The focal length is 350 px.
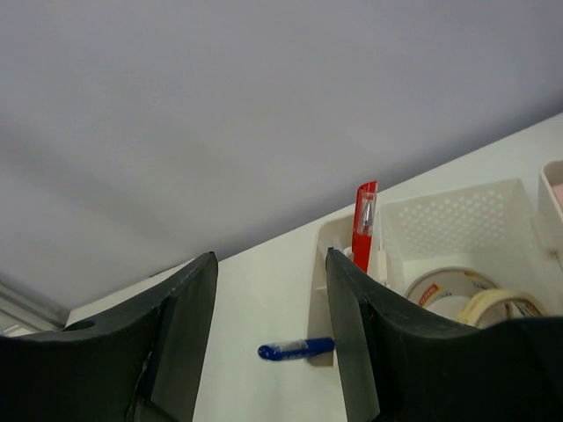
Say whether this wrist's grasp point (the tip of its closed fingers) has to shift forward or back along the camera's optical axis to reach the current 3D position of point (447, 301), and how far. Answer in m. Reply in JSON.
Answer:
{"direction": "forward", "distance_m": 0.200}

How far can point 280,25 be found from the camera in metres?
0.365

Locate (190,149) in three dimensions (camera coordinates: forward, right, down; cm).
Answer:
(44.6, -11.9, -8.2)

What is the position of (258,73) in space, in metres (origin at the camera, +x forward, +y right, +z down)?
(0.395, -0.028, -0.160)

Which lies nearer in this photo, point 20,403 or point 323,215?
point 20,403

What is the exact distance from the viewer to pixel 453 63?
41.2cm

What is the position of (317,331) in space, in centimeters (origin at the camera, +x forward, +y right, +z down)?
(25.5, 2.5, 8.7)

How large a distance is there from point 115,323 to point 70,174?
17.77 inches

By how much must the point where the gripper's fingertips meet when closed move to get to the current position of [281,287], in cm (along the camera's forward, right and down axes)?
(31.0, 0.4, 7.9)

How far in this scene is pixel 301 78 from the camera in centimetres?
40.4

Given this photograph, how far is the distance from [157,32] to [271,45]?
0.389 ft

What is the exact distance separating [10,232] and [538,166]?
0.704m

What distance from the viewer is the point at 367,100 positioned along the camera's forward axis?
1.413 ft

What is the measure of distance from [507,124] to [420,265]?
253 mm

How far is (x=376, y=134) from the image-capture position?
1.513 feet

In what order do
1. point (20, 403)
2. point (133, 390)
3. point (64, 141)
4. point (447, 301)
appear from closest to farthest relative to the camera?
point (20, 403)
point (133, 390)
point (447, 301)
point (64, 141)

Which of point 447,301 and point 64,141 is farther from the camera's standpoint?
point 64,141

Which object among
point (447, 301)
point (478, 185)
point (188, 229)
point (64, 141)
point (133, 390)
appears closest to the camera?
point (133, 390)

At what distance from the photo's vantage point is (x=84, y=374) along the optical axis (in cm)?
5.1

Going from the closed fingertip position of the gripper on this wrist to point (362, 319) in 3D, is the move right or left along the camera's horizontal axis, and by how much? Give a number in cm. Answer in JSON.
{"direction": "right", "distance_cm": 2.3}

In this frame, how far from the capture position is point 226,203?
0.508 m

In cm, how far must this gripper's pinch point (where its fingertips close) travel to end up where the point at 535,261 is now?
25.5

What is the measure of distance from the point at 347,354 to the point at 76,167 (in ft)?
1.501

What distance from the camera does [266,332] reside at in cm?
42.1

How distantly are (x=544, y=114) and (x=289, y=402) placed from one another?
0.494 metres

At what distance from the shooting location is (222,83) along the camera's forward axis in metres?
0.398
